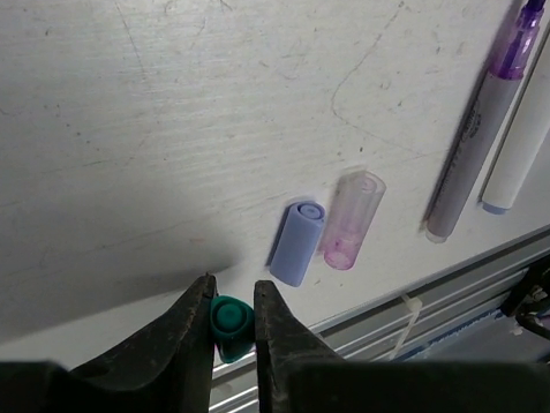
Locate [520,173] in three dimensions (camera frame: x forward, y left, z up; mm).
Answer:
(199, -105, 14)

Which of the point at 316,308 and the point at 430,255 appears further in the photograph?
the point at 430,255

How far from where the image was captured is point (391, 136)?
15.5 cm

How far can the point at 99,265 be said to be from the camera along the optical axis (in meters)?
0.124

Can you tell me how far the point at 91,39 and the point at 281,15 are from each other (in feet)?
0.139

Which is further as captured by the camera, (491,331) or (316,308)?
(491,331)

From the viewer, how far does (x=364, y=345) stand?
0.294 meters

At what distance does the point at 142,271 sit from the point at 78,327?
2.8cm

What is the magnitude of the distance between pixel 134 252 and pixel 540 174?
0.212m

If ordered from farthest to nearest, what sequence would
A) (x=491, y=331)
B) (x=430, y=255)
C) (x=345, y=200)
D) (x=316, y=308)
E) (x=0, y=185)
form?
(x=491, y=331)
(x=430, y=255)
(x=316, y=308)
(x=345, y=200)
(x=0, y=185)

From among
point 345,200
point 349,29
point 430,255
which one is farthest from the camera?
point 430,255

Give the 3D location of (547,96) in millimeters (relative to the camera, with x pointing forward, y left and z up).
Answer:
(173, -100, 40)

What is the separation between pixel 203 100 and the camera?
0.108 meters

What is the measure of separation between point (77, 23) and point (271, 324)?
0.235ft

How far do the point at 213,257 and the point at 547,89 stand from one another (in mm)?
135

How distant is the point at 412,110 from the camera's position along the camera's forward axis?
0.498 feet

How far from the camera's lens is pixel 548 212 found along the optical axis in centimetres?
28.6

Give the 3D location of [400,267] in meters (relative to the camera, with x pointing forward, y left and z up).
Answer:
(0.228, -0.063, -0.031)

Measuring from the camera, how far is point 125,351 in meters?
0.084

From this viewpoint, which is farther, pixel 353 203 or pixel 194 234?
pixel 353 203

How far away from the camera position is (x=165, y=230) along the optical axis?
128 mm

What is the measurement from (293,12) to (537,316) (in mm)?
450

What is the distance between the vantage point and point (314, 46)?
0.115 m
